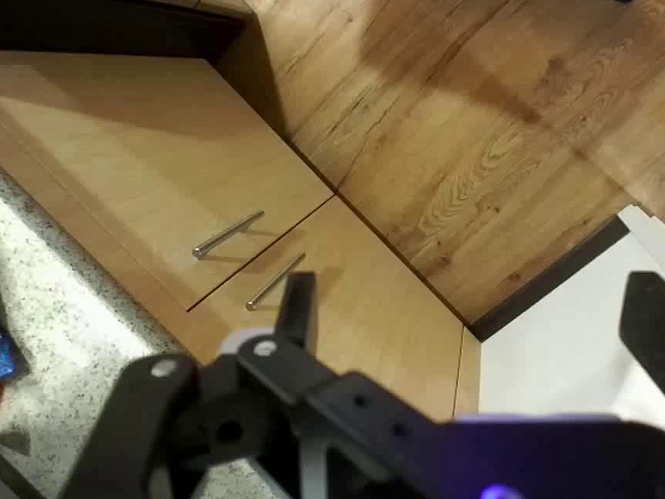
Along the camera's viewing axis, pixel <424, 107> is 4.1 ft out.
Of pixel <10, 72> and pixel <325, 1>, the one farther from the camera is pixel <325, 1>.
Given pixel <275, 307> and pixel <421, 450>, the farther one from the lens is pixel <275, 307>.
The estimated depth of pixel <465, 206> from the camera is 4.2 ft.
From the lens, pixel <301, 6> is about 4.1 ft away.
